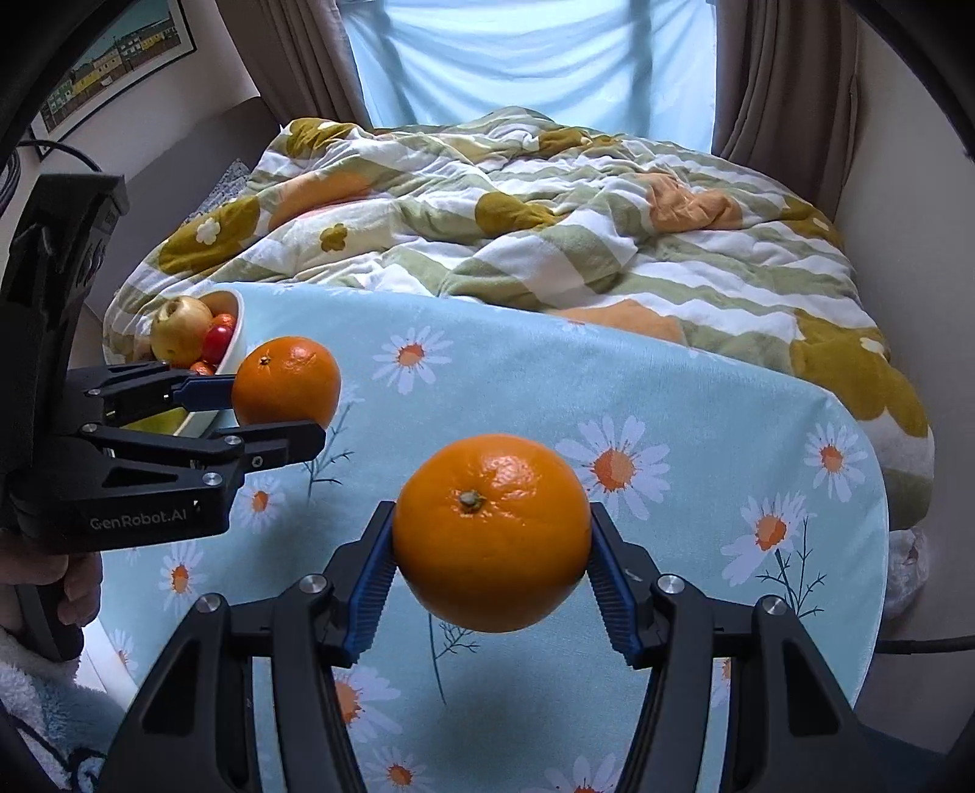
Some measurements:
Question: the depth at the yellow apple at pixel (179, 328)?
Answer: 24.6 centimetres

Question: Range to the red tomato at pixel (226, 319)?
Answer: 25.8 centimetres

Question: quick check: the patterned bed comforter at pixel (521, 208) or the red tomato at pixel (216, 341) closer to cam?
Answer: the red tomato

